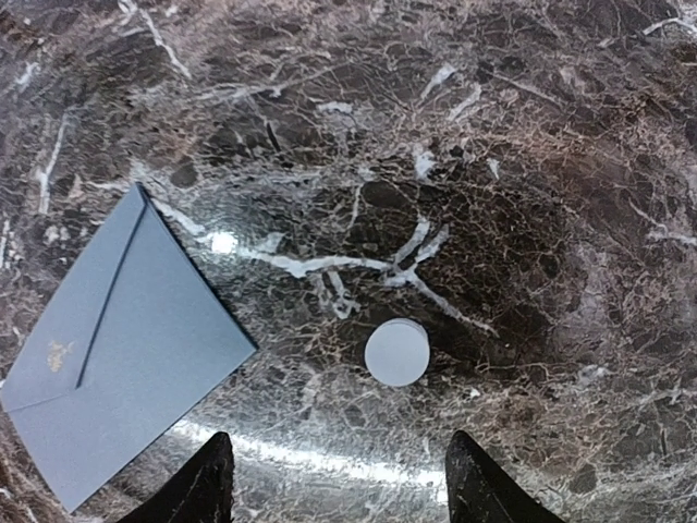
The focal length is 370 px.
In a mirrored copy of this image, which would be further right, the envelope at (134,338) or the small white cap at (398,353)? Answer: the envelope
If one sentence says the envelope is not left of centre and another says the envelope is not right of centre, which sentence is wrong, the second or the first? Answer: the first
